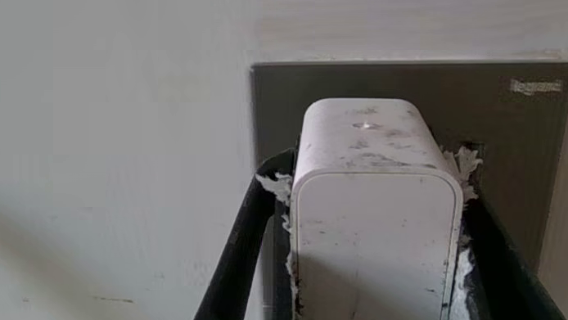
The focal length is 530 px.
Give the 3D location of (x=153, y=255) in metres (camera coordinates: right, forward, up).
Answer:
(-0.046, 0.190, -0.034)

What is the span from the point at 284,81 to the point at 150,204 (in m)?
0.064

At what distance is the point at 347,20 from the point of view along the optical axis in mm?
160

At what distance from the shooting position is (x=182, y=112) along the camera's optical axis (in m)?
0.173

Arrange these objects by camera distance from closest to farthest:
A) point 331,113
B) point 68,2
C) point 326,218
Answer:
1. point 326,218
2. point 331,113
3. point 68,2

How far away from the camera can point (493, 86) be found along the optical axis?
155 mm

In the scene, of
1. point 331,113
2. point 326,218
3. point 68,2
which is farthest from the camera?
point 68,2

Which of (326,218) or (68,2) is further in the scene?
(68,2)

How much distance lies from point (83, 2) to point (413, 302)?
0.129 meters

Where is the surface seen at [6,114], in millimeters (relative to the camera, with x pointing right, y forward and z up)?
(-89, 178, 14)

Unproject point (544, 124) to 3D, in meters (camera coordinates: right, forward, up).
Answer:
(0.079, 0.157, 0.011)

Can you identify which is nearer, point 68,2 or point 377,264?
point 377,264

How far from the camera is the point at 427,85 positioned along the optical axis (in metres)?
0.156

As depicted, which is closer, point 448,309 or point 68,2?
point 448,309

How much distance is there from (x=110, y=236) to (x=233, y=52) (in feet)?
0.258

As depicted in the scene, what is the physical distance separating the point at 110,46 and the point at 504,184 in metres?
0.129

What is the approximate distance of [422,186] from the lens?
0.096 meters

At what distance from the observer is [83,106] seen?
17.5cm

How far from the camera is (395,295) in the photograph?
4.04 inches

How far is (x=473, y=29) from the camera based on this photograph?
0.518 ft

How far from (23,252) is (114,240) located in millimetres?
34

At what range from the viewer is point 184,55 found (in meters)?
0.168
